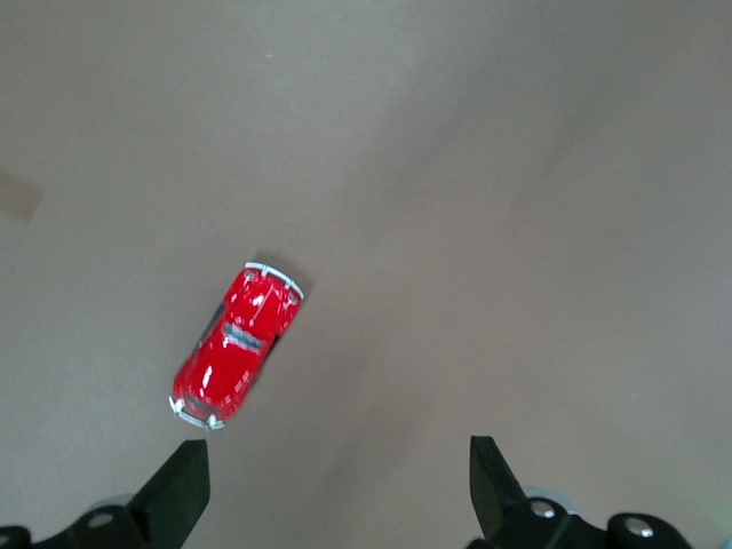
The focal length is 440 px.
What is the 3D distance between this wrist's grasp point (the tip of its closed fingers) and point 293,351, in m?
0.158

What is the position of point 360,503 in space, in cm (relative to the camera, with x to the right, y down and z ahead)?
(-0.7, 17.6, 34.6)

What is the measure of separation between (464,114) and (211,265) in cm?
20.2

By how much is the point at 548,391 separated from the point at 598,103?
223mm

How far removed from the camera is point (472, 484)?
0.472 ft

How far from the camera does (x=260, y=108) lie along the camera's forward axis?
28.4 centimetres

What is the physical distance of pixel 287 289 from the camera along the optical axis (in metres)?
0.295

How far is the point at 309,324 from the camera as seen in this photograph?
1.031 feet

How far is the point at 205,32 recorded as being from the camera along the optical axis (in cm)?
27.1

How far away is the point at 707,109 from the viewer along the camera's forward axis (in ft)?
1.104

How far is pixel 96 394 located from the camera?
0.298 meters

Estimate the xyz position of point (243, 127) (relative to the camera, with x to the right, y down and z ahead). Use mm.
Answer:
(-81, -98, 284)

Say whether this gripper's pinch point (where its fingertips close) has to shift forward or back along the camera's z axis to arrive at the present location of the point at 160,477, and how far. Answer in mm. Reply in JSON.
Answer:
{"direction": "back", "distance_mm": 41}

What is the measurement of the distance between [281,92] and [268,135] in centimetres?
2.9

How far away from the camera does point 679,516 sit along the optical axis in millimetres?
404

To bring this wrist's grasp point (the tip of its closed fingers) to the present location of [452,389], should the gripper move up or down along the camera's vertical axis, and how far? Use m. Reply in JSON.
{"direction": "down", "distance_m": 0.023}

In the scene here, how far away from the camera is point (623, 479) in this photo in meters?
0.386

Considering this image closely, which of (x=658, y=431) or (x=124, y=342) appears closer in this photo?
(x=124, y=342)

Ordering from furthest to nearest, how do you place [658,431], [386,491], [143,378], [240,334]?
[658,431] → [386,491] → [143,378] → [240,334]

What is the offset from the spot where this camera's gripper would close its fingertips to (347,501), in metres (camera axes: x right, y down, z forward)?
(-0.007, 0.111, 0.179)

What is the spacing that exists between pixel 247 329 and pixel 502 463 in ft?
0.630

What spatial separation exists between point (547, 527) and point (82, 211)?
0.300 m

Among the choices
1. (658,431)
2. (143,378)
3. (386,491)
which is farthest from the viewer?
(658,431)

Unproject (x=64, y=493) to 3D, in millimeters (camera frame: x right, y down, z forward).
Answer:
(-212, 149, 305)

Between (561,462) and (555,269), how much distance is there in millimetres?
166

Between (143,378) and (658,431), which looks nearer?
(143,378)

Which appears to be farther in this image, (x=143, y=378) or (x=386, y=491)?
(x=386, y=491)
